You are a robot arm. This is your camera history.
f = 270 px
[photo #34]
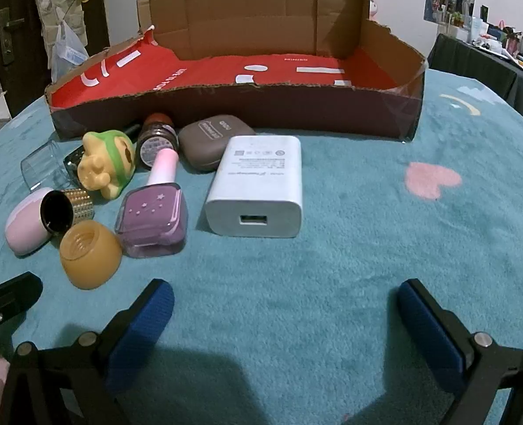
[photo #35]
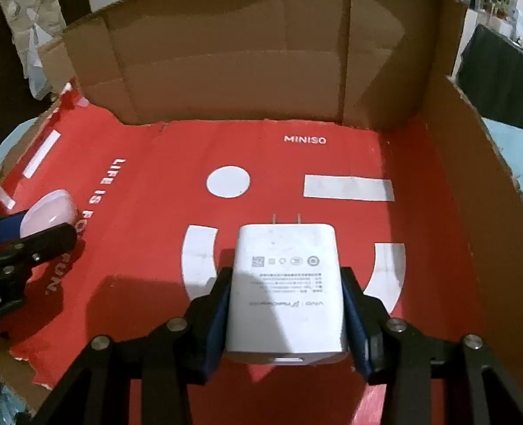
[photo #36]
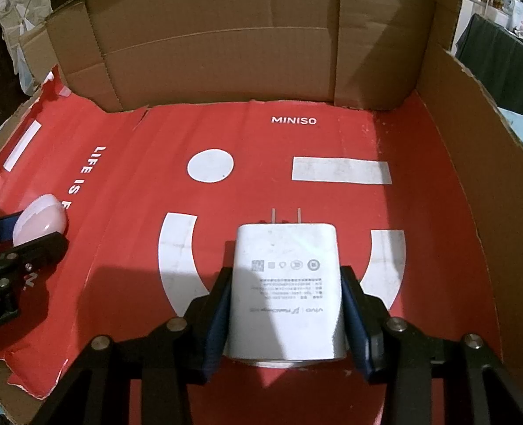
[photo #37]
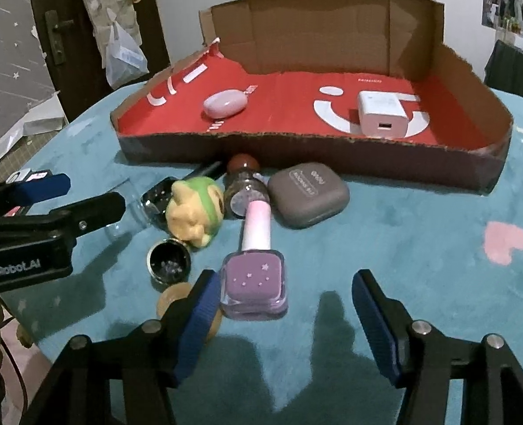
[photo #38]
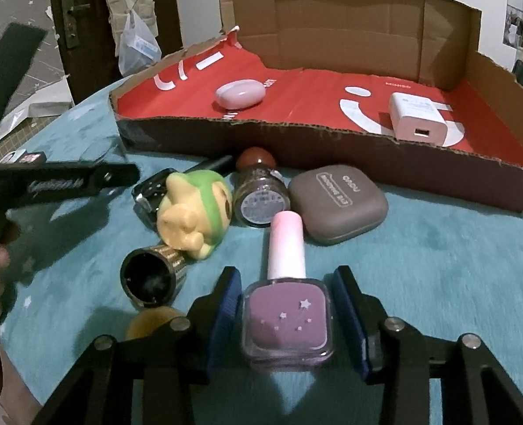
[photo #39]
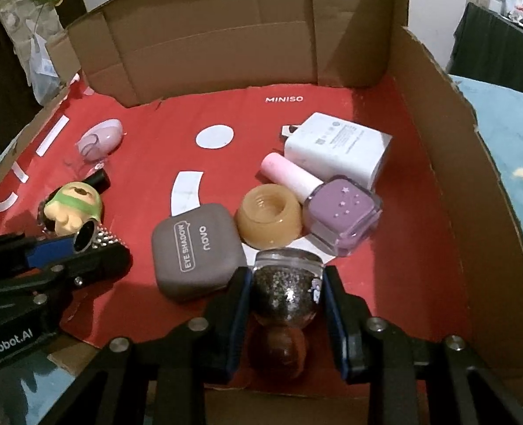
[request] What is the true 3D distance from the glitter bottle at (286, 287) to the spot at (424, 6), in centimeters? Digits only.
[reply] 129.7
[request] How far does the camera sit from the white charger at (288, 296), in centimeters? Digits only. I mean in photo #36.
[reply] 9.6
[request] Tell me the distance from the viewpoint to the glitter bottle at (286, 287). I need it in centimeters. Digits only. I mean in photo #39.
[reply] 10.4
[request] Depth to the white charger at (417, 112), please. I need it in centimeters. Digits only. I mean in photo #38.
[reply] 18.6
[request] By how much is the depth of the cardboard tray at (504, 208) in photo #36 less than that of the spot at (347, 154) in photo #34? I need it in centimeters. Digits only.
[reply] 10.3
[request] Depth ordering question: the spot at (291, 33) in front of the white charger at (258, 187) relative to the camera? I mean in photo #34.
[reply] no
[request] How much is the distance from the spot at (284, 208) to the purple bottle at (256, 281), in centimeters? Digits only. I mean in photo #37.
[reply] 5.8
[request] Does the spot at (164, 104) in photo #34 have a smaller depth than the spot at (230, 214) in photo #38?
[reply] no
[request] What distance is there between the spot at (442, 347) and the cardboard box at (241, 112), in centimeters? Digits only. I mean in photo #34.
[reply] 19.5
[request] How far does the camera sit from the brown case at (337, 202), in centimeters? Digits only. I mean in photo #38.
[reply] 13.6
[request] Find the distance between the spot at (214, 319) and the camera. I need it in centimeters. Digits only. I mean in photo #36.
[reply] 8.4
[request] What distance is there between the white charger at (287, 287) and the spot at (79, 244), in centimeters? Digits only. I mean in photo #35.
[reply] 17.2
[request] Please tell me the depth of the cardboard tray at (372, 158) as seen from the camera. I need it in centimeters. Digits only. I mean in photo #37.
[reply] 17.9
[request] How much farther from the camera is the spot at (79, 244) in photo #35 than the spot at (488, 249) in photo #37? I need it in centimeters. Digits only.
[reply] 4.4
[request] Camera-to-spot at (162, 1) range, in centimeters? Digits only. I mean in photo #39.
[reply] 18.5
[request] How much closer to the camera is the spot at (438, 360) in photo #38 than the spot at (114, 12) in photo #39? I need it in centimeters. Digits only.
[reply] 13.4
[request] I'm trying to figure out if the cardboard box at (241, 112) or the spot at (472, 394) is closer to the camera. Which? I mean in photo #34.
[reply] spot at (472, 394)
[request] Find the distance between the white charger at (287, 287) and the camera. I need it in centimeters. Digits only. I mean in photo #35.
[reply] 10.0
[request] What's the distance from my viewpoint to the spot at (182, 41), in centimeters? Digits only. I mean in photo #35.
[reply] 18.8
